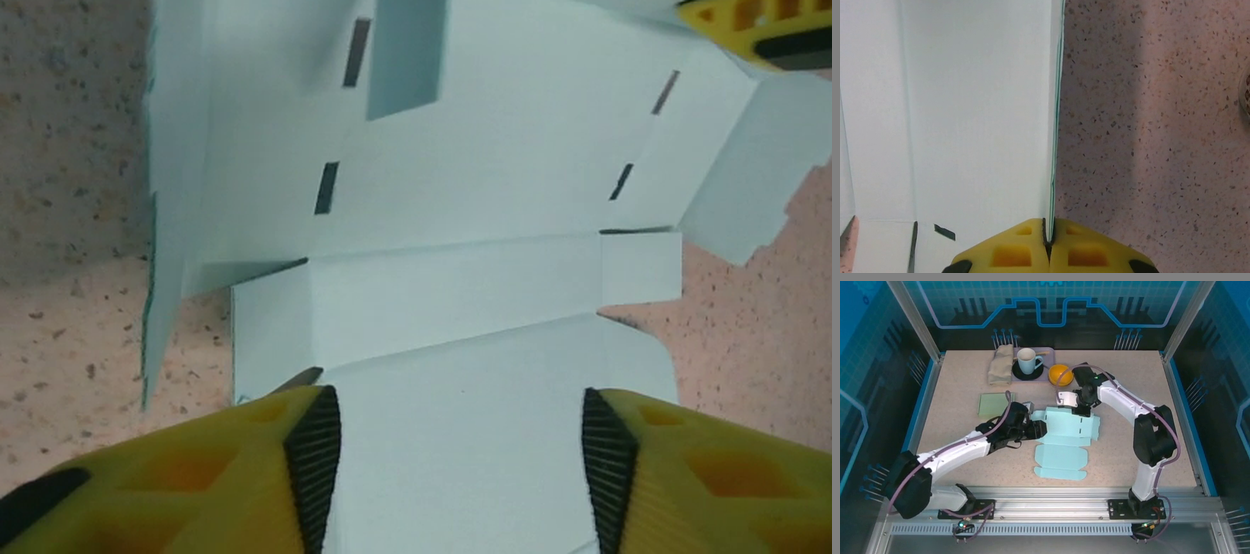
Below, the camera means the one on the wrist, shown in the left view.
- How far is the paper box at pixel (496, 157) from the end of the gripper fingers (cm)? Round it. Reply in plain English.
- The Euclidean distance from the gripper fingertips to the paper box at pixel (496, 157) is 13cm.
